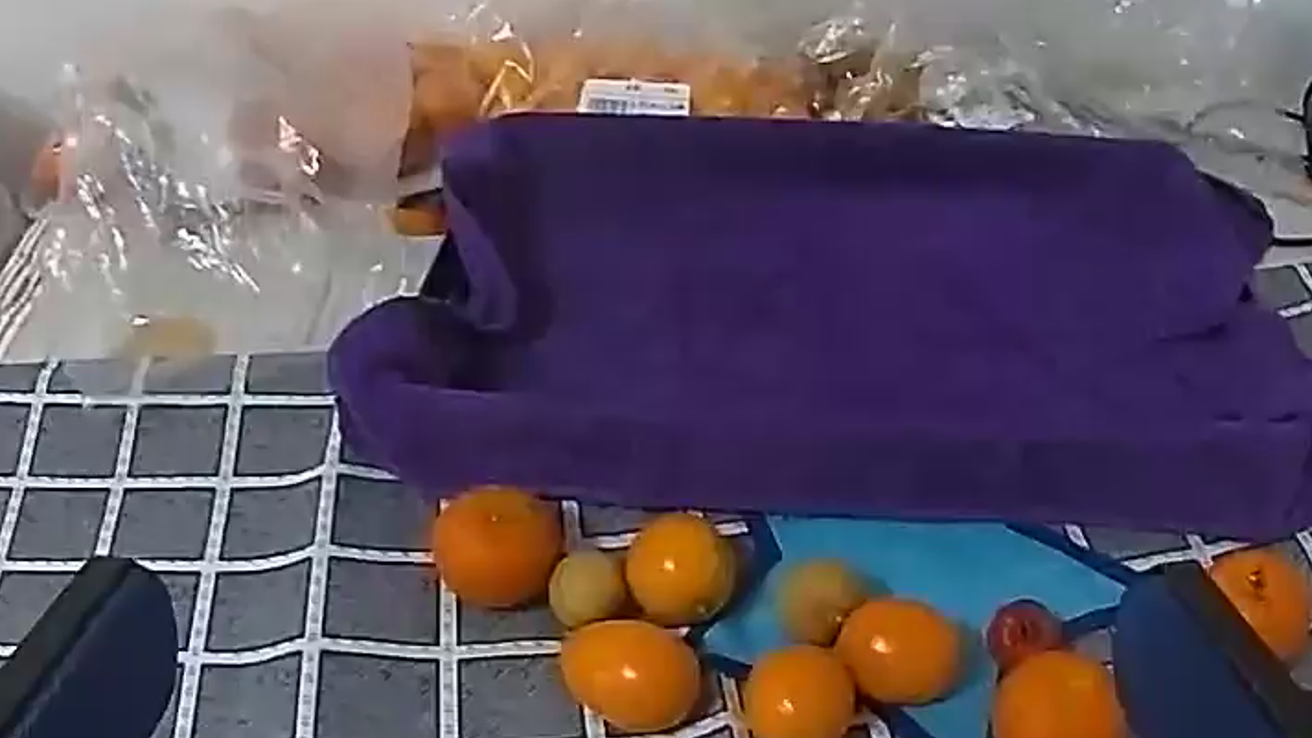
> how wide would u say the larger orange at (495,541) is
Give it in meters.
0.040 meters
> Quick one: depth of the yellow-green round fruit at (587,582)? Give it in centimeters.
33.1 centimeters
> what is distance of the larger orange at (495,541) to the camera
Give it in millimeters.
335 millimeters
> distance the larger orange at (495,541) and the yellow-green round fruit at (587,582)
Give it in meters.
0.031 meters
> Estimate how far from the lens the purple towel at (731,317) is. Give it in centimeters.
45.6 centimeters
